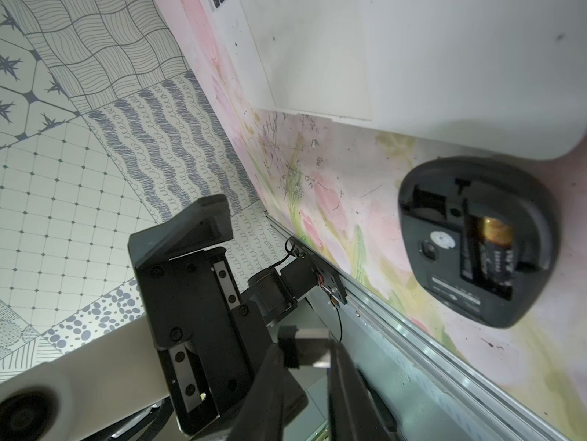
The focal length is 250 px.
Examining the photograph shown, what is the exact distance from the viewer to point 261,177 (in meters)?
0.535

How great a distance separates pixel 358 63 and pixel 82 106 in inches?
26.37

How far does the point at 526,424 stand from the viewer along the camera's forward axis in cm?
17.4

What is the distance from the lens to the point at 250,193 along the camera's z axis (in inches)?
28.90

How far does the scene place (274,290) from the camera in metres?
0.453

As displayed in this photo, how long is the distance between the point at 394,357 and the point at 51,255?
73.8cm

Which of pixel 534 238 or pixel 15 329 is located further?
pixel 15 329

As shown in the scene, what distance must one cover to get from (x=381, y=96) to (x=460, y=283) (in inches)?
3.71

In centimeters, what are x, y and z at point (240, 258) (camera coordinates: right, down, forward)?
(-16.1, 10.6, 76.6)

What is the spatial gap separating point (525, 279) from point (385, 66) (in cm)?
10.0

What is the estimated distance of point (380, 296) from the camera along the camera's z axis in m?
0.291

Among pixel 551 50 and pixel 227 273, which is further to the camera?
pixel 227 273

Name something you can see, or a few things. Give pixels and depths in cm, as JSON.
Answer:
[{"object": "wireless mouse receiver", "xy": [298, 345], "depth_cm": 9.0}, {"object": "laptop", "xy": [450, 76], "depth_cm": 8.9}]

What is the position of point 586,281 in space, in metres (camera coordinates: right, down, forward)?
(0.118, 0.023, 0.094)

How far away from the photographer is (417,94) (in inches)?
4.12

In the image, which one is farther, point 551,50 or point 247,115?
point 247,115

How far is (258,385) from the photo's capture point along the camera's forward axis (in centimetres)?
7.3

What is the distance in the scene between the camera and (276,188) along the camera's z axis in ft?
1.530
